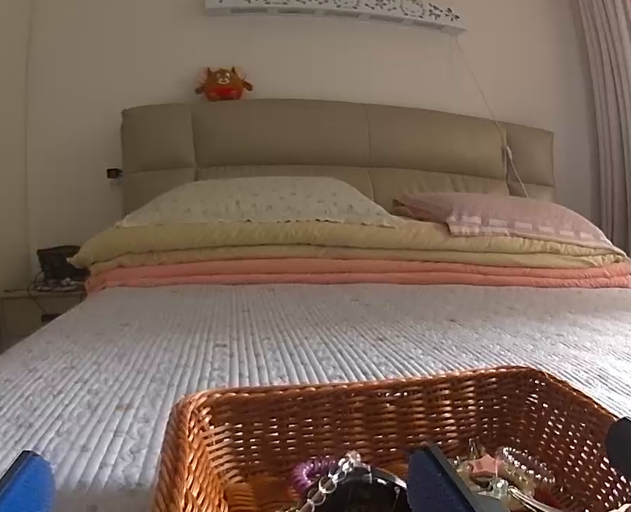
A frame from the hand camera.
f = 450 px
(1) Identify whichever of the point at (479,31) and the point at (318,292) lies farther from the camera. Format: JSON
Solution: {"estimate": "point at (479,31)"}
(2) Identify whichever of the point at (30,212) and the point at (375,243) lies farther from the camera. Format: JSON
Solution: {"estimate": "point at (30,212)"}
(3) Find the depth of the point at (524,72). In feet, please. Format: JSON
Solution: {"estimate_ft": 7}
(4) Work out how far the point at (444,75) is from the camera's viewpoint. In feet, please. Format: JSON
Solution: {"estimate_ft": 6}
(5) Determine whether the point at (381,56) is positioned at a distance of less than 2.8 ft from the camera. Format: JSON
Solution: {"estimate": false}
